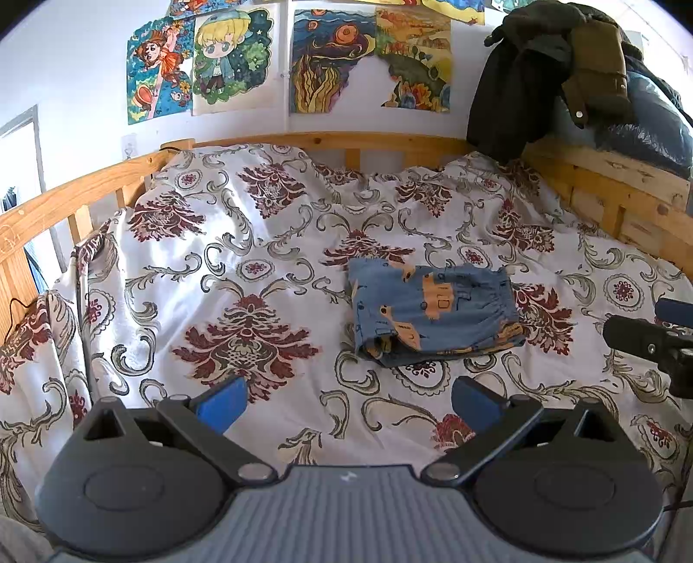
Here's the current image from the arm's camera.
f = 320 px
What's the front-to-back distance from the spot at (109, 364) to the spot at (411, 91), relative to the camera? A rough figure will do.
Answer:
by 650 mm
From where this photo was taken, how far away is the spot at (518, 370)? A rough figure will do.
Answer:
Depth: 331 mm.
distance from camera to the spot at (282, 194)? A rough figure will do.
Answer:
Maybe 693 mm.
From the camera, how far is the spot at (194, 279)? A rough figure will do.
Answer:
420 mm from the camera.
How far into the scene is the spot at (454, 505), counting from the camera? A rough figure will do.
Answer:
Roughly 49 mm.
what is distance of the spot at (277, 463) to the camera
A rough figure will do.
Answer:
I'd say 226 mm.
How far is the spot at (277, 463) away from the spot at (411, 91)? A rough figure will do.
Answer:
Looks like 1073 mm.
